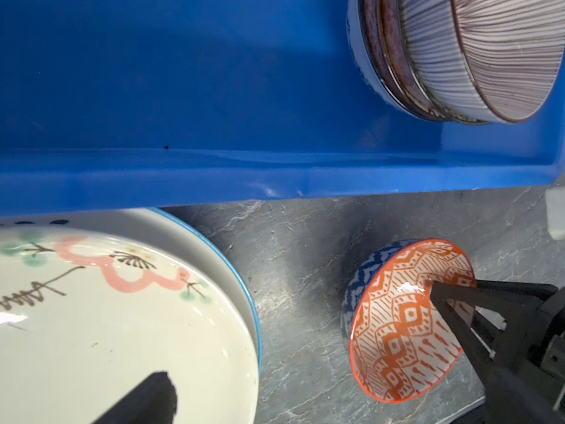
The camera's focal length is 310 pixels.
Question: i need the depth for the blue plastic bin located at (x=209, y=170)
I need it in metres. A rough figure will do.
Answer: I'd estimate 0.11 metres.

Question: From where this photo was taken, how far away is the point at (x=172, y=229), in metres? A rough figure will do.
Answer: 0.17 metres, roughly.

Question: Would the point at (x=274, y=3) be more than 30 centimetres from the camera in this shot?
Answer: No

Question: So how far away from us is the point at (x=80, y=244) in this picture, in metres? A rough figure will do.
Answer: The depth is 0.15 metres.

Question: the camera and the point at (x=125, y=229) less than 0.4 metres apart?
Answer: Yes

